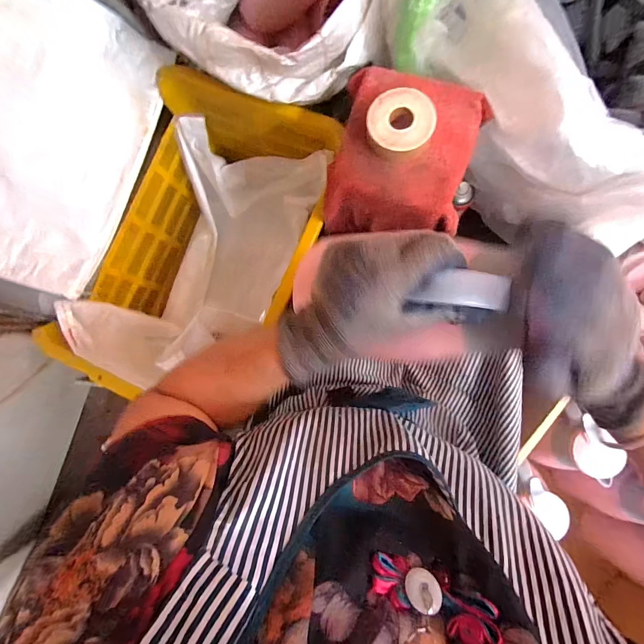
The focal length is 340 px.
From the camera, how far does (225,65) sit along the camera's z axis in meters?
0.583

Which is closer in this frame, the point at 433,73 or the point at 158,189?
the point at 433,73

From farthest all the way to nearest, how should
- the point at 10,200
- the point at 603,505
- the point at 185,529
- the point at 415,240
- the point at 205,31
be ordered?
the point at 603,505, the point at 10,200, the point at 205,31, the point at 415,240, the point at 185,529

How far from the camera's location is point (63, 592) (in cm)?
14.1

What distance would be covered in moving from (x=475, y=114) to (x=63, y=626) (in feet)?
2.231

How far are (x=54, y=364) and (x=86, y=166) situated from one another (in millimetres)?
452

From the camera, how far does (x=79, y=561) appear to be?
14.8cm

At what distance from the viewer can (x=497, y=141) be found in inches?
22.59

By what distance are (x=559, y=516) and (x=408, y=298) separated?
611 millimetres

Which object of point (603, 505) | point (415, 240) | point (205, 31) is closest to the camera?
point (415, 240)

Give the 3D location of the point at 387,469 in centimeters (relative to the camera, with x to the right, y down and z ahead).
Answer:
(5.1, 11.5, 26.6)

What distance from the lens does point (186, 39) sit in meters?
0.570

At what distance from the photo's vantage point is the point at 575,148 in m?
0.468

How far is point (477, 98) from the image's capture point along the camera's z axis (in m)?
0.524

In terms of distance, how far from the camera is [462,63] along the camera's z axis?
0.564 meters

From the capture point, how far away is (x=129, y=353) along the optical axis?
77.2 cm

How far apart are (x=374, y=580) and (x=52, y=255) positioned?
79.8cm

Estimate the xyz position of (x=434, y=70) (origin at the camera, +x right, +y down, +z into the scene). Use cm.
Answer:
(19.4, -43.3, 58.5)

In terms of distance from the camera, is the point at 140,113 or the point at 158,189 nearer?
the point at 140,113

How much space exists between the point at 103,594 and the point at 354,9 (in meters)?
0.724

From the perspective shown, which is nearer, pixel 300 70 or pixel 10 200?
pixel 300 70

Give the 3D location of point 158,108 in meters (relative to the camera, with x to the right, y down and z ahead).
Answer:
(-0.347, -0.453, 0.720)

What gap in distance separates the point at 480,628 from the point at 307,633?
3.68 inches
